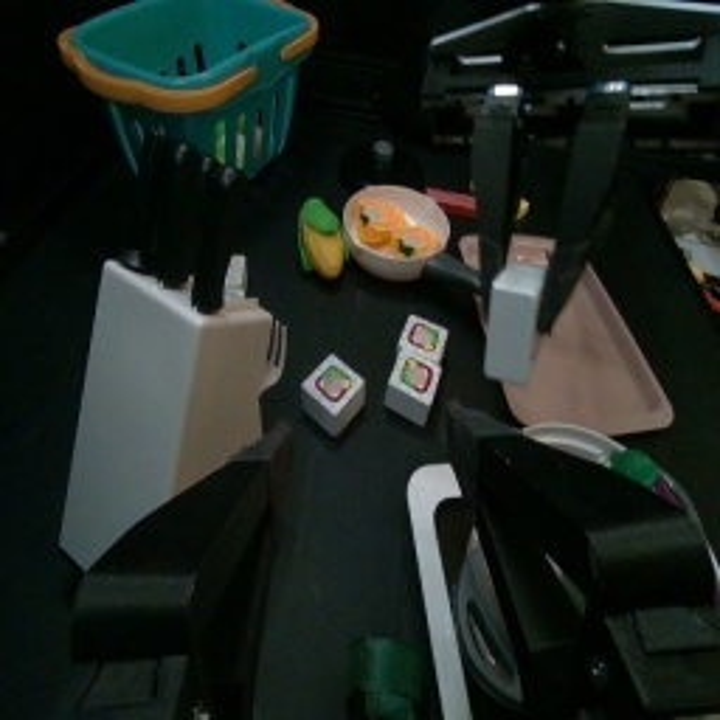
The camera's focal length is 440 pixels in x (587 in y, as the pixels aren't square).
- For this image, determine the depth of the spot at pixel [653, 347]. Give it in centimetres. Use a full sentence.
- The spot at pixel [653, 347] is at a depth of 47.2 cm.
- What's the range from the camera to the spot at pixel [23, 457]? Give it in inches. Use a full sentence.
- Measured from the camera, the spot at pixel [23, 457] is 13.1 in away.
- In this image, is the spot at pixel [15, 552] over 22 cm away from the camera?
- Yes.
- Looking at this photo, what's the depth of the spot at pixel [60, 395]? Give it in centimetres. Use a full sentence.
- The camera sees the spot at pixel [60, 395] at a depth of 36.8 cm.
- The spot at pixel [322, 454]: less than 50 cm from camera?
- Yes.
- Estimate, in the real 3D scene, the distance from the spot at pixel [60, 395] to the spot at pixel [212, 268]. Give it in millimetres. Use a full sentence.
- Between the spot at pixel [60, 395] and the spot at pixel [212, 268], the distance is 243 mm.
